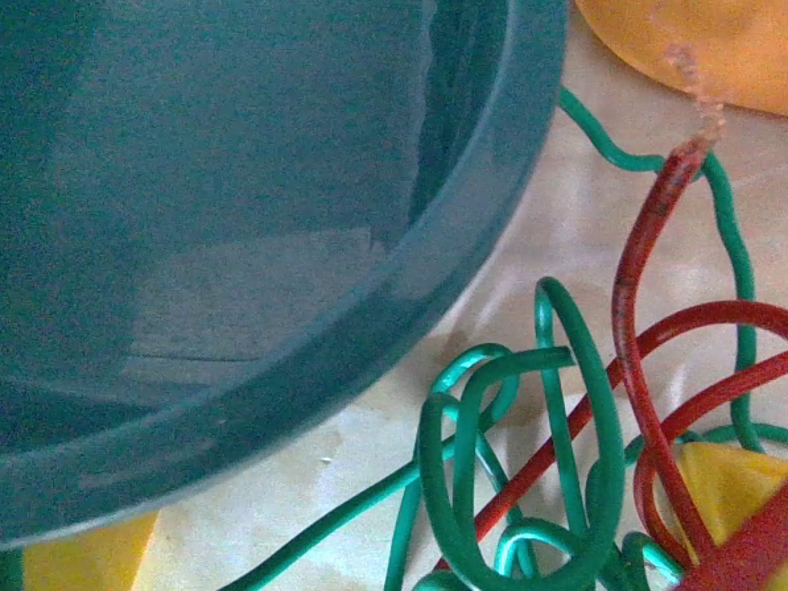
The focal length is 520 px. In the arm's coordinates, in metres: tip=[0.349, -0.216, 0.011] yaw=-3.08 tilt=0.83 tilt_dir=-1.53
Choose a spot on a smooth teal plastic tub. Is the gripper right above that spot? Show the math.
Smooth teal plastic tub: at (264, 222)
Where the gripper would land: (418, 468)
Error right in the picture ≈ -0.033 m
Error up in the picture ≈ 0.048 m
Picture right, in the arm's axes = (cos(yaw), sin(yaw)) = (cos(-3.08), sin(-3.08)) = (-0.998, -0.062)
Picture up, in the arm's axes = (-sin(yaw), cos(yaw)) = (0.062, -0.998)
Move = error right × picture right + error up × picture up = -0.033 × (-0.998, -0.062) + 0.048 × (0.062, -0.998) = (0.036, -0.046) m
Target = tip + move = (0.349, -0.216) + (0.036, -0.046) = (0.385, -0.262) m
Distance to move = √(0.036² + (-0.046)²) = 0.058 m
Lined up (within 0.02 m)? 0.058 ≥ 0.02, so no
